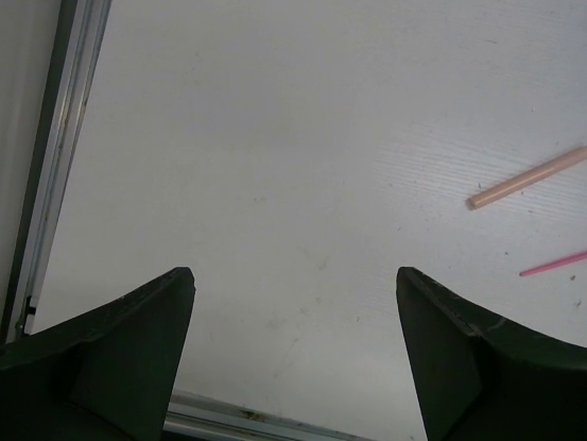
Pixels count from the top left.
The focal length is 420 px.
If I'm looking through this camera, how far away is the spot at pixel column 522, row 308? around 0.403 meters
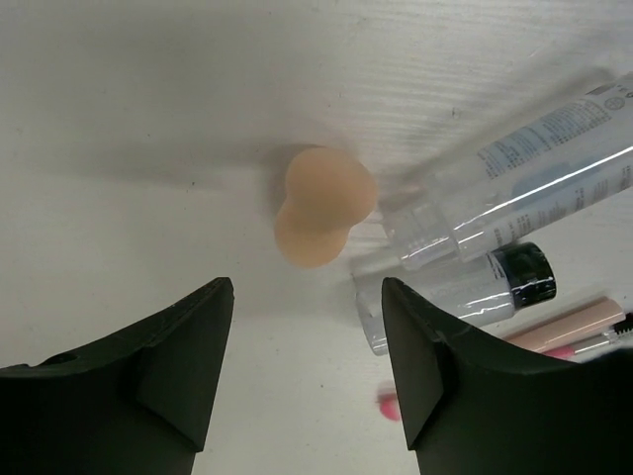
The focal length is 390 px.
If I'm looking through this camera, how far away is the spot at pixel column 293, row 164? around 0.155 meters
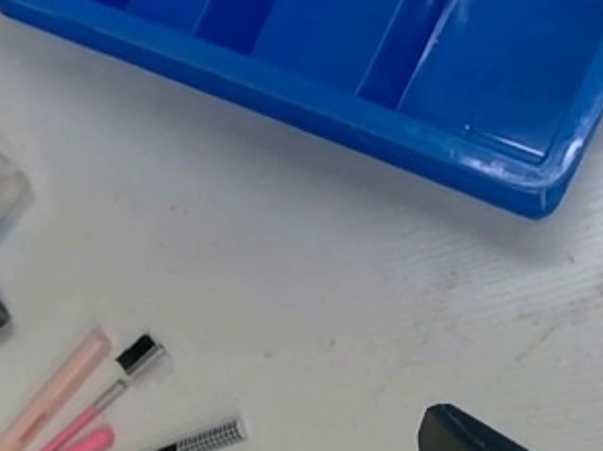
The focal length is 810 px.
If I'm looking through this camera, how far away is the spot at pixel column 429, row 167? around 0.364 meters
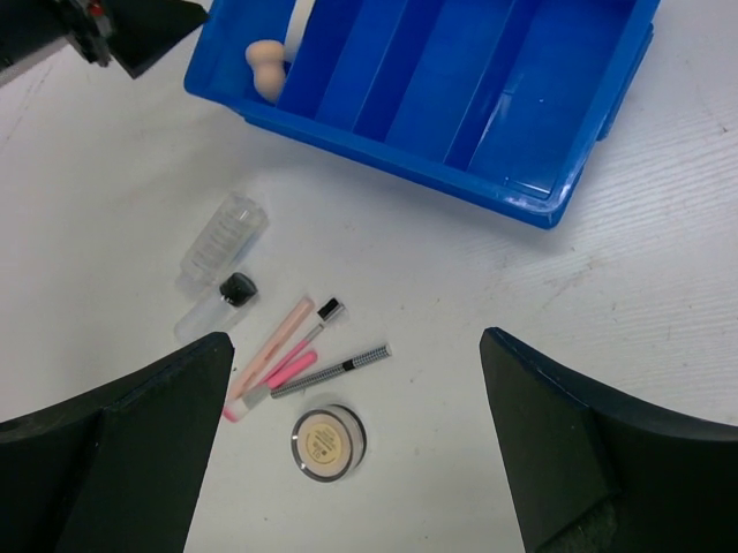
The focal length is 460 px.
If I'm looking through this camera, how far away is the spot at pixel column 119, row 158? around 0.554 meters
